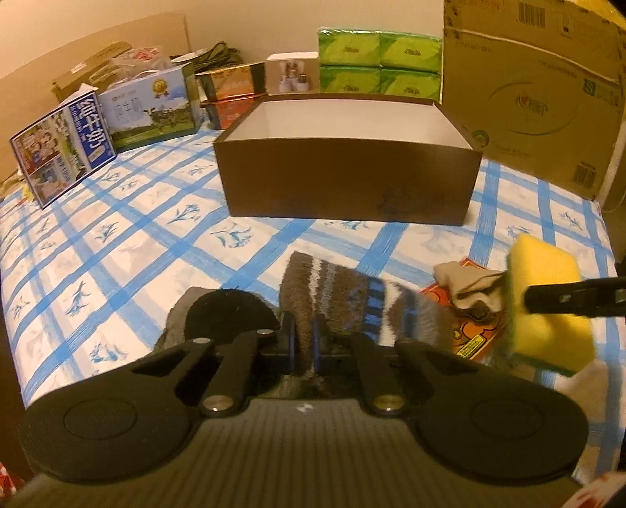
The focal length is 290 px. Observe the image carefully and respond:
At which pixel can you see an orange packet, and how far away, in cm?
(470, 331), 22.6 cm

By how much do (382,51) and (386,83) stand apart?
7.1 centimetres

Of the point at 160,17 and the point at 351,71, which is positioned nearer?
the point at 351,71

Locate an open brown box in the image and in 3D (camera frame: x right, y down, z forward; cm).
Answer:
(344, 184), at (5.0, -7.9, 35.8)

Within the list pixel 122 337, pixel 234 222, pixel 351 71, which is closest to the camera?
pixel 122 337

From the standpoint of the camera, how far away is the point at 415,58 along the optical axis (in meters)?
0.48

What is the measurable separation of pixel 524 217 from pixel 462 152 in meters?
0.20

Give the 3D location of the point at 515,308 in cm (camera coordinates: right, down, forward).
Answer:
(14.8, 4.3, 16.2)

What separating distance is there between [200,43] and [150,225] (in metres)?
1.58

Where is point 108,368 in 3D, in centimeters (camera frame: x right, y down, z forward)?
(-20.9, 13.0, 24.1)

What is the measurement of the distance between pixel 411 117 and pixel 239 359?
55.2 centimetres

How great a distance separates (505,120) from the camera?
1.454 ft

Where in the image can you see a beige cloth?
[465,289]

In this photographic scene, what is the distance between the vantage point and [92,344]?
263 mm

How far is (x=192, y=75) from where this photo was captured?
2.194 ft

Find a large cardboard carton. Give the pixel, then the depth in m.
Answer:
(528, 98), 0.379 m

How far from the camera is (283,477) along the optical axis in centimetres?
3.9

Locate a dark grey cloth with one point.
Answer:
[218,312]

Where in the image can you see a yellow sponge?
(547, 280)

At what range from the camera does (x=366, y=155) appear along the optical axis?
327 mm

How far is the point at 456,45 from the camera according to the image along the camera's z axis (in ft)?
1.34

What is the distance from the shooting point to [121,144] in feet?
2.33

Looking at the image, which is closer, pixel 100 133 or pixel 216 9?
pixel 100 133
